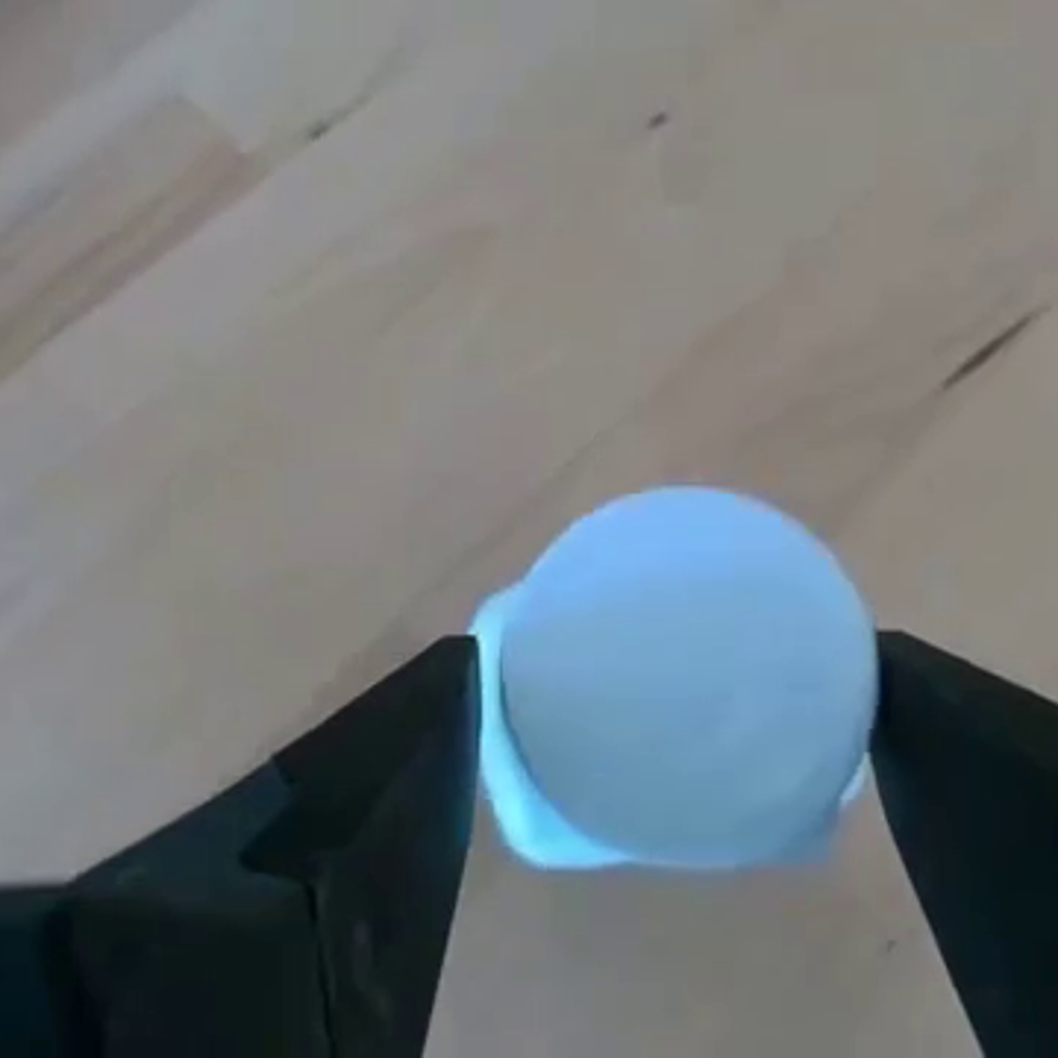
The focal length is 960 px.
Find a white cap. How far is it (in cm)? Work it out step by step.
Location: (683, 677)
Opposite edges: (674, 489), (674, 868)
Apparent span = 868 - 489 = 379 px
Actual span: about 3.7 cm
Depth = focal length * actual span / apparent span = 960 * 3.7 / 379 = 9.4 cm
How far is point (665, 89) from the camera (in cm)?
21.8
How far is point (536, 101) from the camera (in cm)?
21.6
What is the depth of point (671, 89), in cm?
21.8
